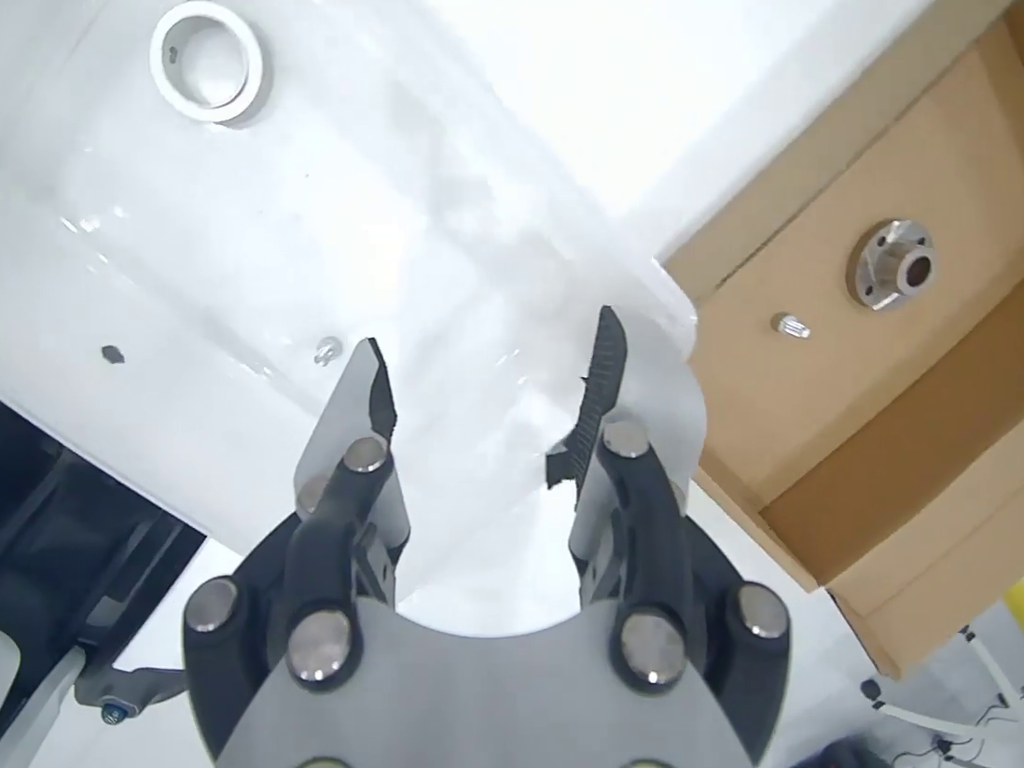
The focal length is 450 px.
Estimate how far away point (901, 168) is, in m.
0.26
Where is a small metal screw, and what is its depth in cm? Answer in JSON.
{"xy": [326, 354], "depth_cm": 26.3}
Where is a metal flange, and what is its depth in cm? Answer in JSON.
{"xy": [891, 264], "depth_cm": 25.9}
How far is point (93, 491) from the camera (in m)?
0.58
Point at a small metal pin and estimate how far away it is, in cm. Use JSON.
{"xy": [789, 327], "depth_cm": 28.1}
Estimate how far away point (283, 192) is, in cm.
23.2
